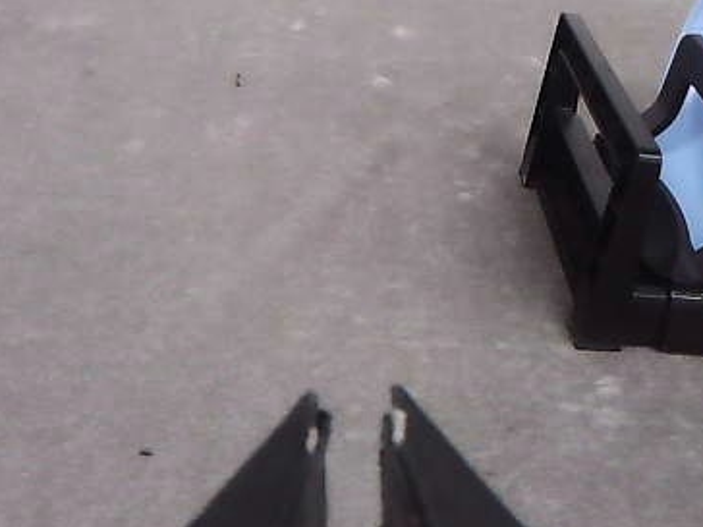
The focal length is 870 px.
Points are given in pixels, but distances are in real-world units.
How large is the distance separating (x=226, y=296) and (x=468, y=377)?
0.091m

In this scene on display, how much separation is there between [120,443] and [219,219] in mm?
120

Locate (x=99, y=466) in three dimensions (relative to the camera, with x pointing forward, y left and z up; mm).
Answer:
(253, 71, -57)

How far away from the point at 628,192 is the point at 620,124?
25 millimetres

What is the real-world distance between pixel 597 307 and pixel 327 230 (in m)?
0.112

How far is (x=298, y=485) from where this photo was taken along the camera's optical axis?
0.324 feet

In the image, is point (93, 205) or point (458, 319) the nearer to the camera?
point (458, 319)

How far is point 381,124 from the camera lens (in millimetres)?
437

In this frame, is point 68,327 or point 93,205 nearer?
point 68,327

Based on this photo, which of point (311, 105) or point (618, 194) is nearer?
point (618, 194)

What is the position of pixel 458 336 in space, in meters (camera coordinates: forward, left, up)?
(0.314, -0.038, -0.026)

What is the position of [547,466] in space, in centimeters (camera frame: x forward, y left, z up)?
(26.9, -5.9, -6.1)

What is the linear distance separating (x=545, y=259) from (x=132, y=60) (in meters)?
0.250

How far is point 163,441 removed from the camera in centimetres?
26.2

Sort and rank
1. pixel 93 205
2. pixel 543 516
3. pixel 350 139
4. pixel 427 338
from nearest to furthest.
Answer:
pixel 543 516, pixel 427 338, pixel 93 205, pixel 350 139

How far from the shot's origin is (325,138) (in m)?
0.420

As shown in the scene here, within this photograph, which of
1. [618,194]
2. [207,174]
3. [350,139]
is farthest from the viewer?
[350,139]

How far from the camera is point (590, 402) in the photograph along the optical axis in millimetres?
293

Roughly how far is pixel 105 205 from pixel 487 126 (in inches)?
7.79

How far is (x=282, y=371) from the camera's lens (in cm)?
29.0

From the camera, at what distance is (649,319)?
12.32 inches

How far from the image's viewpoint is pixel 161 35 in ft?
1.629

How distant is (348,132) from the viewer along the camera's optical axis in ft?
1.397
